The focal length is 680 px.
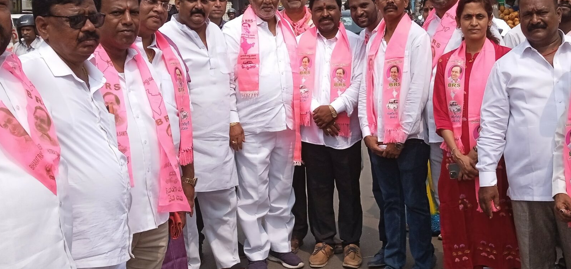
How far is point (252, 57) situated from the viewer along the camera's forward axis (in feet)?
17.3

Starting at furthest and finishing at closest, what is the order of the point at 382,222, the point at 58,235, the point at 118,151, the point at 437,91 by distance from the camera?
the point at 382,222 > the point at 437,91 > the point at 118,151 > the point at 58,235

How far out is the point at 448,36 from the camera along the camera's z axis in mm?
4843

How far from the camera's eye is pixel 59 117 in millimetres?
2738

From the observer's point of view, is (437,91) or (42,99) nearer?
(42,99)

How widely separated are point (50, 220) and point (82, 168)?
1.72ft

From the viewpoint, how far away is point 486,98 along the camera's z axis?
3.78m

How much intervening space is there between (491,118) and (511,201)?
0.49 metres

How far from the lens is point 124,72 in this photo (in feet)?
11.3

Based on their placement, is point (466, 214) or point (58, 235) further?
point (466, 214)

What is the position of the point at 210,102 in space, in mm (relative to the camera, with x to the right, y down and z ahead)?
(-542, -231, 4997)

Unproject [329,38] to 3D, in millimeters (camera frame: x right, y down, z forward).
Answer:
(354, -770, 5450)

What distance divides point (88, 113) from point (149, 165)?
1.86ft

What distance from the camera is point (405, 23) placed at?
188 inches

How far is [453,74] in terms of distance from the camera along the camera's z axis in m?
4.19

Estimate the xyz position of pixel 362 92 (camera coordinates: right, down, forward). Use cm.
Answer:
(58, -32, 511)

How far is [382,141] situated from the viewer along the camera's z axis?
4.76 metres

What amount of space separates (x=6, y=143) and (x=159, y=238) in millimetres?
1436

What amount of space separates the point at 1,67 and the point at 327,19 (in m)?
3.33

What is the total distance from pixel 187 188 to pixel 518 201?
1924 mm

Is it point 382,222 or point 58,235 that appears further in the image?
point 382,222

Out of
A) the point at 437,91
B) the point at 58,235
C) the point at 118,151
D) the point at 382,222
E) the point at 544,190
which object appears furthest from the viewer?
the point at 382,222

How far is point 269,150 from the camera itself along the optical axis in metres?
5.40
